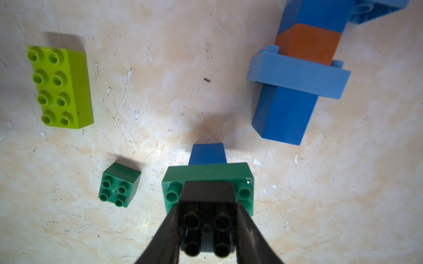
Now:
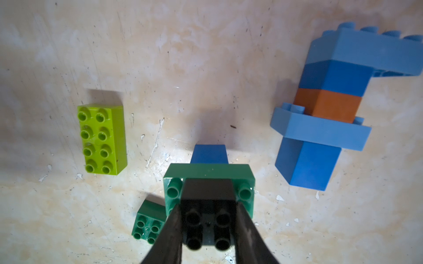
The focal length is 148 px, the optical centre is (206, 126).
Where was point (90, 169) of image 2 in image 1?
[47, 121]
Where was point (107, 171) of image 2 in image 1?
[66, 123]
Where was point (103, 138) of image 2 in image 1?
[58, 83]
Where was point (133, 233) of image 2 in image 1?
[99, 195]
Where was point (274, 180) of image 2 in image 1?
[251, 142]
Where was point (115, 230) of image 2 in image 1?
[84, 196]
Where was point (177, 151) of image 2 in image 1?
[147, 108]
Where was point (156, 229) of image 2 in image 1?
[123, 190]
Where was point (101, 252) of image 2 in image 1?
[72, 220]
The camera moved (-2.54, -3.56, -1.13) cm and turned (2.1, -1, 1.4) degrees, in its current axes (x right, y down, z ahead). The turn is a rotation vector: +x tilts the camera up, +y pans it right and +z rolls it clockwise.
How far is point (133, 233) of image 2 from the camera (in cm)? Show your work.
Same point in image 1: (99, 195)
Lens distortion: small, but non-square pixels can throw off triangulation
Depth ≈ 16.3 cm
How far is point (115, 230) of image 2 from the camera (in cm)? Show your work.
Same point in image 1: (84, 196)
Lens distortion: small, but non-square pixels can throw off triangulation
Depth ≈ 19.1 cm
